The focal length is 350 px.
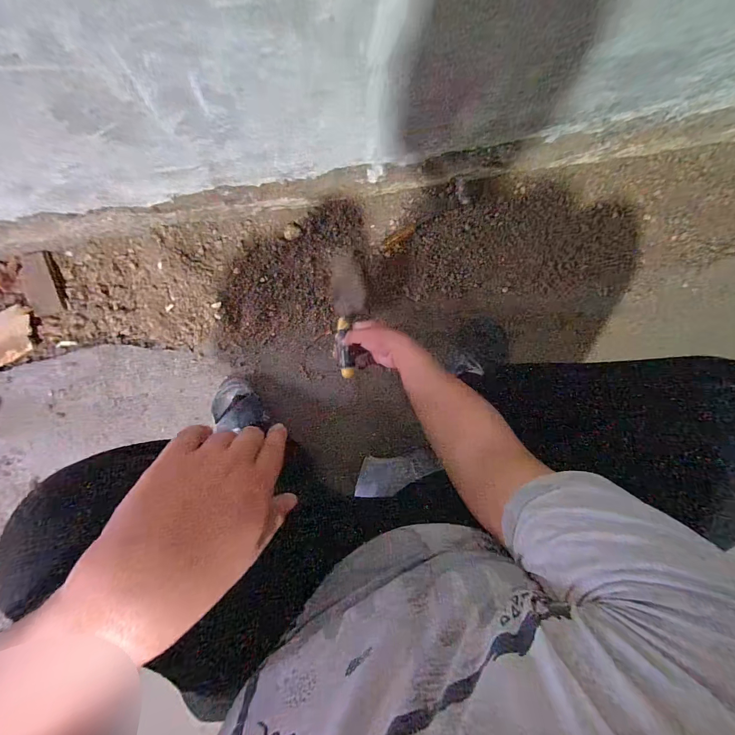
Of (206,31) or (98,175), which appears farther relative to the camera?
(98,175)

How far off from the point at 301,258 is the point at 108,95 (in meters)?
0.426

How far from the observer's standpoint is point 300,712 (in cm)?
23.4

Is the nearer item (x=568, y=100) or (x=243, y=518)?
(x=243, y=518)

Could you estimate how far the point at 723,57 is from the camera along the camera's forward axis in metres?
0.529

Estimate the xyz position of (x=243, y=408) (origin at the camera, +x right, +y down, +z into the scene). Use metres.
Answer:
(-0.267, 0.089, 0.747)

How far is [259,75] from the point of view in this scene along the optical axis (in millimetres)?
400

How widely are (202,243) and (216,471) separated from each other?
662mm

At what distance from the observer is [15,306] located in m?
0.766

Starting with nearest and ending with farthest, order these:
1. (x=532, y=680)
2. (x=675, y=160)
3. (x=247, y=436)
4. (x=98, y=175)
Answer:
(x=532, y=680)
(x=247, y=436)
(x=98, y=175)
(x=675, y=160)

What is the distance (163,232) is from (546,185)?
866 millimetres

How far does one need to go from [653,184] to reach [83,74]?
42.84 inches

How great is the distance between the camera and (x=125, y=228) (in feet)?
2.349

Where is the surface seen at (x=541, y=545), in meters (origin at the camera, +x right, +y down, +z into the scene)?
(0.142, 0.146, 0.285)

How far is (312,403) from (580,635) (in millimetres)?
639

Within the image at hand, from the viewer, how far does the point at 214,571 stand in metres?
0.233

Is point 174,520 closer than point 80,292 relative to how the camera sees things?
Yes

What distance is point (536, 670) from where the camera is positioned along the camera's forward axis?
0.192 m

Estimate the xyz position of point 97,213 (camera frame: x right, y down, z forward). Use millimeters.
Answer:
(-513, -294, 662)

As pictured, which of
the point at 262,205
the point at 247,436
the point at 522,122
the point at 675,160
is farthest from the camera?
the point at 675,160

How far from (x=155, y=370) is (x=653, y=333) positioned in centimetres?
113.7

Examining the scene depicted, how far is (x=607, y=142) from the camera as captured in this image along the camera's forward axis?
71.6 centimetres

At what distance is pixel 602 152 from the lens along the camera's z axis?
75.0cm
